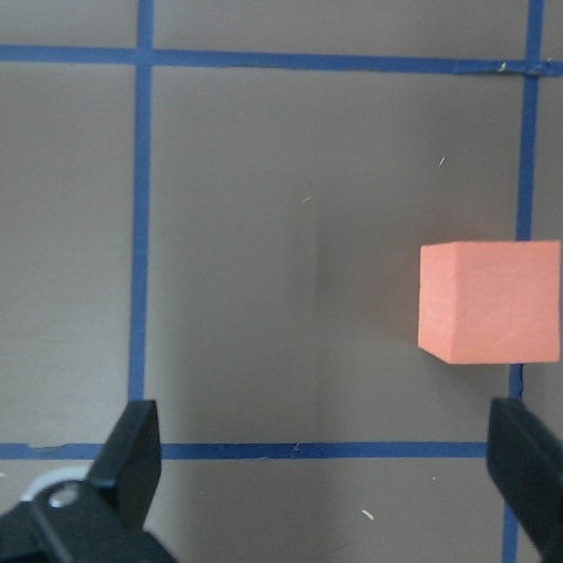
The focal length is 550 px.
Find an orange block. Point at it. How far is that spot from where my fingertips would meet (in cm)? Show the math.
Where the fingertips would meet: pixel (322, 412), depth ≈ 15.9 cm
Orange block: pixel (488, 293), depth ≈ 29.1 cm
Ahead = object depth - fingertip depth = 29.1 - 15.9 = 13.2 cm
Right of the fingertips ≈ 9.7 cm
Down from the fingertips ≈ -3.1 cm
Straight-line distance = √(ahead² + right² + down²) = √(13.2² + 9.7² + (-3.1)²) = 16.7 cm
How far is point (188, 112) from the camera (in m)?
0.34
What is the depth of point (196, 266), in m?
0.34
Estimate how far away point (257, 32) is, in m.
0.34
